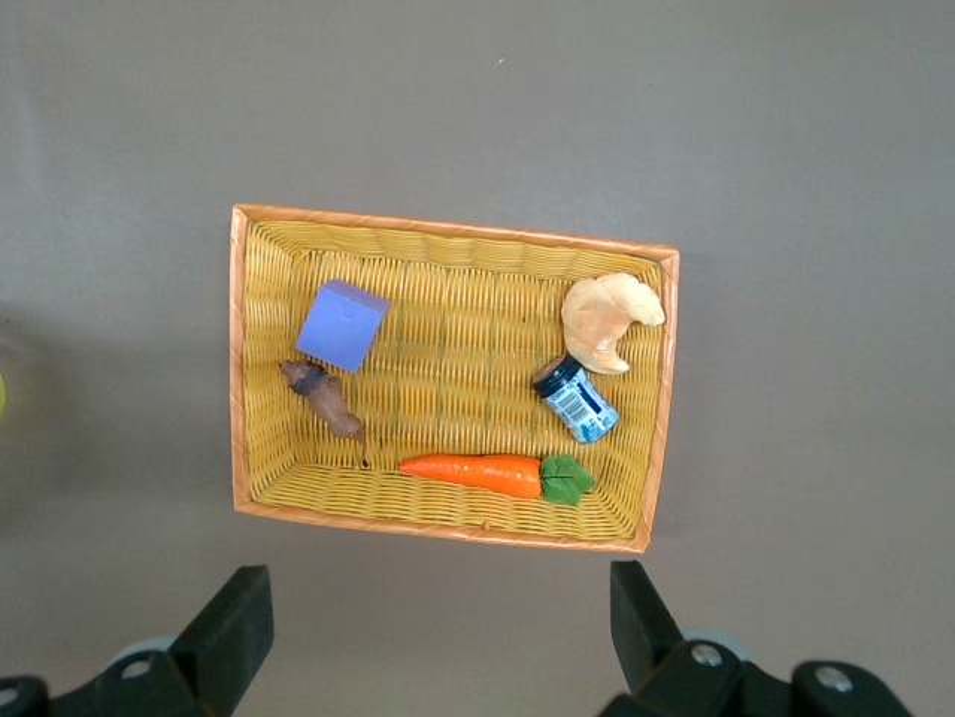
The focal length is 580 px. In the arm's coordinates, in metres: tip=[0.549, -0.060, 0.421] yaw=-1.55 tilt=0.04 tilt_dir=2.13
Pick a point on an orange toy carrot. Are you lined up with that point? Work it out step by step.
Orange toy carrot: pixel (478, 472)
Where the gripper would land: (481, 363)
Error right in the image ≈ -0.003 m
Error up in the image ≈ -0.106 m
Image right, in the arm's axes = (cos(yaw), sin(yaw)) = (cos(-1.55), sin(-1.55)) = (0.021, -1.000)
Image up, in the arm's axes = (-sin(yaw), cos(yaw)) = (1.000, 0.021)
Move = error right × image right + error up × image up = -0.003 × (0.021, -1.000) + (-0.106) × (1.000, 0.021) = (-0.106, 0.001) m
Goal = tip + move = (0.549, -0.060) + (-0.106, 0.001) = (0.443, -0.059) m
Distance to move = √((-0.106)² + 0.001²) = 0.106 m
Lined up (within 0.02 m)? 0.106 ≥ 0.02, so no
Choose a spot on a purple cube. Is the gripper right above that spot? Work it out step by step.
Purple cube: pixel (340, 323)
Where the gripper would land: (481, 363)
Error right in the image ≈ -0.121 m
Error up in the image ≈ 0.046 m
Image right, in the arm's axes = (cos(yaw), sin(yaw)) = (cos(-1.55), sin(-1.55)) = (0.021, -1.000)
Image up, in the arm's axes = (-sin(yaw), cos(yaw)) = (1.000, 0.021)
Move = error right × image right + error up × image up = -0.121 × (0.021, -1.000) + 0.046 × (1.000, 0.021) = (0.043, 0.122) m
Goal = tip + move = (0.549, -0.060) + (0.043, 0.122) = (0.592, 0.062) m
Distance to move = √(0.043² + 0.122²) = 0.129 m
Lined up (within 0.02 m)? 0.129 ≥ 0.02, so no
